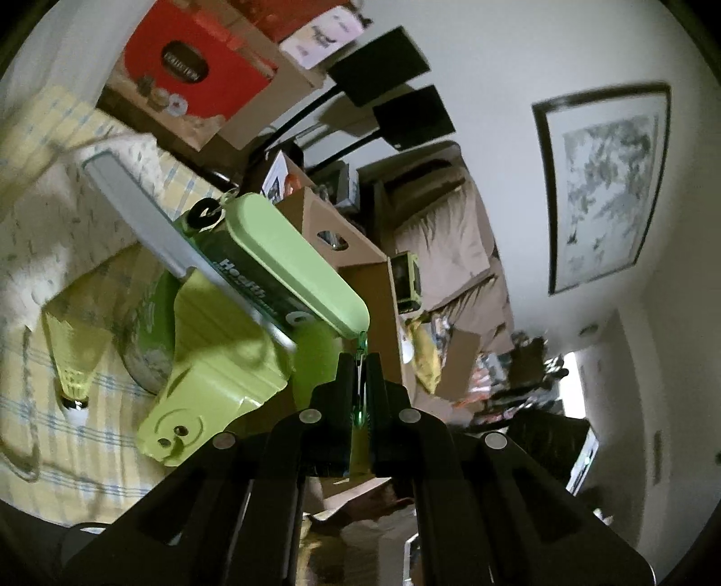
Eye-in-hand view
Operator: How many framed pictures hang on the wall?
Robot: There is one framed picture on the wall.
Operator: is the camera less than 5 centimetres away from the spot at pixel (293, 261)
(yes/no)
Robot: no
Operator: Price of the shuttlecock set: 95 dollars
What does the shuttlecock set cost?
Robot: The shuttlecock set costs 95 dollars.
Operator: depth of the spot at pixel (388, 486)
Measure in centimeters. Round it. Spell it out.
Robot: one hundred twenty-two centimetres
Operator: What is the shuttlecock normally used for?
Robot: Playing badminton
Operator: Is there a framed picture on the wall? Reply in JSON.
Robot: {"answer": true}
